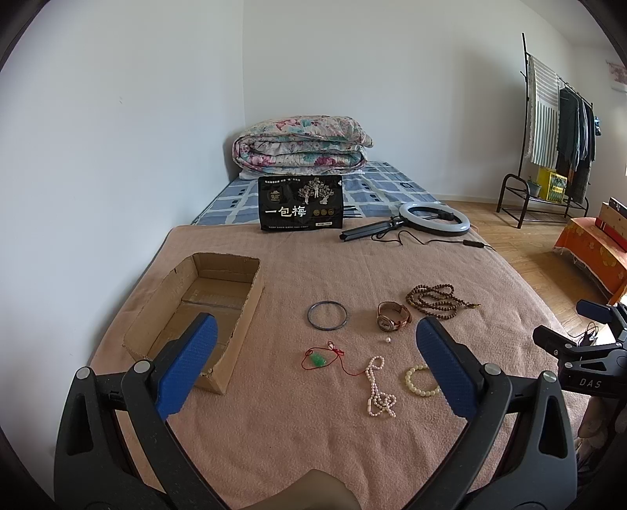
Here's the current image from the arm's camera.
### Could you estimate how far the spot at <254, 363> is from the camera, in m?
It's about 0.322 m away.

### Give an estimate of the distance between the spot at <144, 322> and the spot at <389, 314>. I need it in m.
Estimated: 0.422 m.

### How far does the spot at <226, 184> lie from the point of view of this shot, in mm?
Close to 1204 mm.

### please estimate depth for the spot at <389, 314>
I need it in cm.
Somewhere near 40.1 cm.

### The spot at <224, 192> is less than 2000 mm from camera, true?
Yes

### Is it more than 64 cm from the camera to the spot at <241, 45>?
Yes

